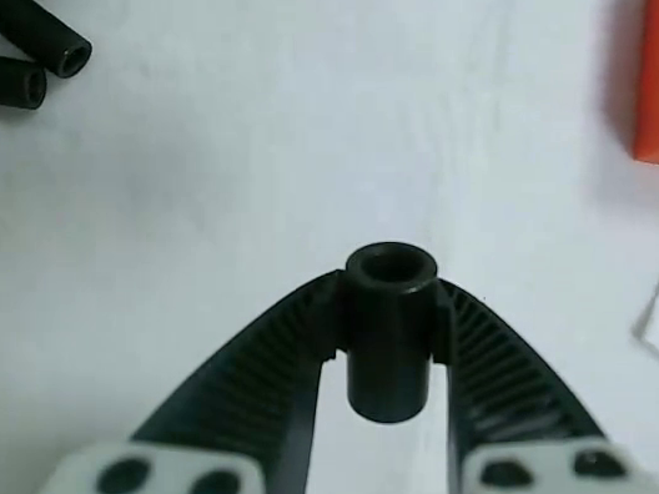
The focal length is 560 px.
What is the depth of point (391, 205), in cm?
24.1
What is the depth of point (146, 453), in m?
0.077
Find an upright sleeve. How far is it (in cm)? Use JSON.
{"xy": [391, 337], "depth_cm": 12.1}
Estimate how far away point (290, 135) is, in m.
0.236
